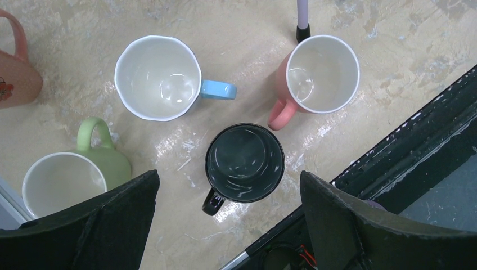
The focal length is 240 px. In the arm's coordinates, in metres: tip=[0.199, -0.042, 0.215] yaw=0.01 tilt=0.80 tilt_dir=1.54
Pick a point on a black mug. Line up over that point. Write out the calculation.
Black mug: pixel (246, 156)
Where the gripper would land: (228, 148)
Gap right in the image ≈ 0.025 m
Gap up in the image ≈ -0.011 m
Image right, in the arm's axes = (cos(yaw), sin(yaw)) = (cos(0.01), sin(0.01)) = (1.000, 0.010)
Image up, in the arm's axes = (-sin(yaw), cos(yaw)) = (-0.010, 1.000)
Move = gap right * image right + gap up * image up = 0.025 * (1.000, 0.010) + (-0.011) * (-0.010, 1.000) = (0.025, -0.011) m
New position = tip + move = (0.199, -0.042) + (0.025, -0.011) = (0.224, -0.053) m
Distance to move = sqrt(0.025^2 + (-0.011)^2) = 0.027 m
Lined up before moving (within 0.02 m)? 0.027 >= 0.02, so no
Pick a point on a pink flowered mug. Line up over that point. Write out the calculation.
Pink flowered mug: pixel (316, 82)
Where the gripper would land: (228, 148)
Gap right in the image ≈ 0.127 m
Gap up in the image ≈ 0.095 m
Image right, in the arm's axes = (cos(yaw), sin(yaw)) = (cos(0.01), sin(0.01)) = (1.000, 0.010)
Image up, in the arm's axes = (-sin(yaw), cos(yaw)) = (-0.010, 1.000)
Move = gap right * image right + gap up * image up = 0.127 * (1.000, 0.010) + 0.095 * (-0.010, 1.000) = (0.126, 0.096) m
New position = tip + move = (0.199, -0.042) + (0.126, 0.096) = (0.325, 0.054) m
Distance to move = sqrt(0.126^2 + 0.096^2) = 0.158 m
Lined up before moving (within 0.02 m)? 0.158 >= 0.02, so no
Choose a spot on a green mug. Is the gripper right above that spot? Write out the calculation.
Green mug: pixel (72, 175)
Where the gripper would land: (228, 148)
Gap right in the image ≈ -0.196 m
Gap up in the image ≈ -0.032 m
Image right, in the arm's axes = (cos(yaw), sin(yaw)) = (cos(0.01), sin(0.01)) = (1.000, 0.010)
Image up, in the arm's axes = (-sin(yaw), cos(yaw)) = (-0.010, 1.000)
Move = gap right * image right + gap up * image up = -0.196 * (1.000, 0.010) + (-0.032) * (-0.010, 1.000) = (-0.196, -0.034) m
New position = tip + move = (0.199, -0.042) + (-0.196, -0.034) = (0.003, -0.076) m
Distance to move = sqrt((-0.196)^2 + (-0.034)^2) = 0.199 m
Lined up (within 0.02 m)? 0.199 >= 0.02, so no
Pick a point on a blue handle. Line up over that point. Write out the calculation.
Blue handle: pixel (217, 90)
Where the gripper would land: (228, 148)
Gap right in the image ≈ -0.011 m
Gap up in the image ≈ 0.068 m
Image right, in the arm's axes = (cos(yaw), sin(yaw)) = (cos(0.01), sin(0.01)) = (1.000, 0.010)
Image up, in the arm's axes = (-sin(yaw), cos(yaw)) = (-0.010, 1.000)
Move = gap right * image right + gap up * image up = -0.011 * (1.000, 0.010) + 0.068 * (-0.010, 1.000) = (-0.012, 0.068) m
New position = tip + move = (0.199, -0.042) + (-0.012, 0.068) = (0.187, 0.026) m
Distance to move = sqrt((-0.012)^2 + 0.068^2) = 0.069 m
Lined up before moving (within 0.02 m)? 0.069 >= 0.02, so no
